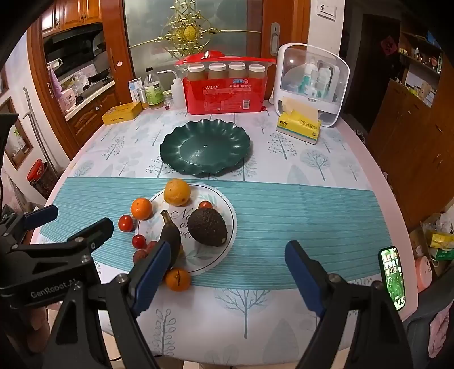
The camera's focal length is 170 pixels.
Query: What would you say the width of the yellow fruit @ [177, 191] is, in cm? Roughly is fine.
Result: ~5 centimetres
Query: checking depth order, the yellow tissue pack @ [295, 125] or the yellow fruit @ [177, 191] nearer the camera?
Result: the yellow fruit
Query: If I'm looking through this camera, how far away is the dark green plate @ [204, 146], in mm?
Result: ~461 millimetres
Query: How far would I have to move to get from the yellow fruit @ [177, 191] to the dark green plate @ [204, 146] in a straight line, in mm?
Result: ~189 millimetres
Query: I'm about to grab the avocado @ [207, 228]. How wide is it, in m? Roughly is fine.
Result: ~0.06 metres
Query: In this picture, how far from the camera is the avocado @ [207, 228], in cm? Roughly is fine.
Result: ~27 centimetres
